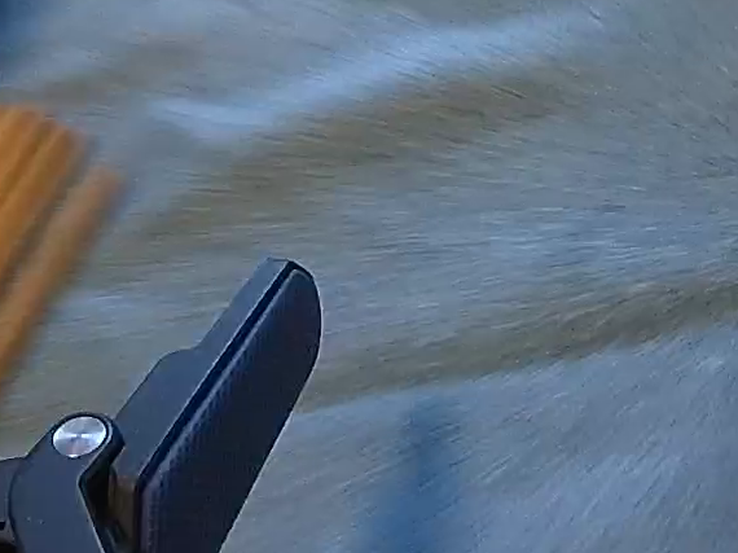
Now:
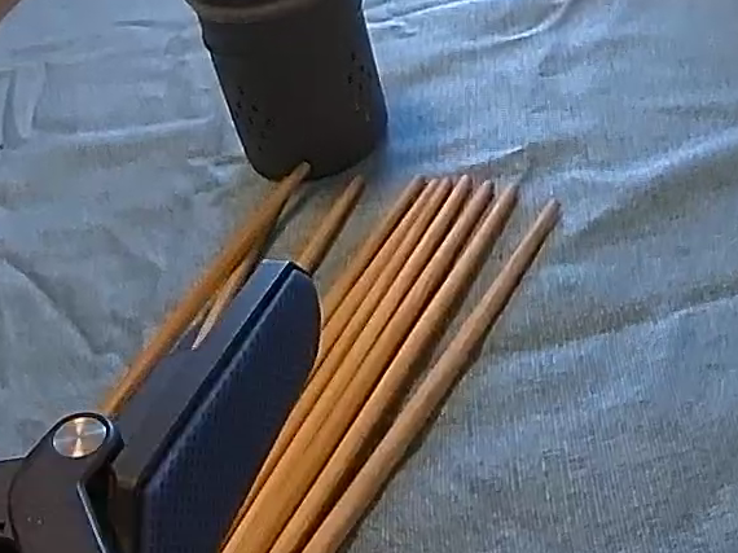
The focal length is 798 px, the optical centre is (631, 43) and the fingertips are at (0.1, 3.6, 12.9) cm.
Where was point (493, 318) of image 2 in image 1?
out of view
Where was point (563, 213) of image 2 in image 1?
[125, 188]
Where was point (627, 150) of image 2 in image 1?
[256, 68]
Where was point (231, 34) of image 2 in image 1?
out of view
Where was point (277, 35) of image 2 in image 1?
out of view
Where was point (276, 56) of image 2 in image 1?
out of view
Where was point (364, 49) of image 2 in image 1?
out of view
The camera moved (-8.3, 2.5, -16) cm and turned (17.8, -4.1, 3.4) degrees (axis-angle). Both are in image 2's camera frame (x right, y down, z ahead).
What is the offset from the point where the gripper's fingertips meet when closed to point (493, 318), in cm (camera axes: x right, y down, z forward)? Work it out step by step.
Same point in image 1: out of view, so can't triangulate
Depth by eye ≈ 26.9 cm
Right of the camera ≈ -4.9 cm
Down from the camera ≈ 9.8 cm
Offset = (right, down, depth) − fingertips = (-4.9, 9.8, 26.9) − (0.1, 3.6, 12.9) = (-5.0, 6.2, 14.0) cm
Would the fingertips close on that exact spot? no
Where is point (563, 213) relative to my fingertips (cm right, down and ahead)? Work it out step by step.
Same point in image 1: (125, 188)
Lens distortion: too large to triangulate
Depth by eye ≈ 31.7 cm
Right of the camera = (x − centre x) × depth ÷ focal length = (563 − 631) × 31.7 ÷ 798 = -2.7 cm
Down from the camera = (y − centre y) × depth ÷ focal length = (213 − 43) × 31.7 ÷ 798 = 6.8 cm
Offset = (right, down, depth) − fingertips = (-2.7, 6.8, 31.7) − (0.1, 3.6, 12.9) = (-2.8, 3.2, 18.8) cm
Would the fingertips close on that exact spot? no
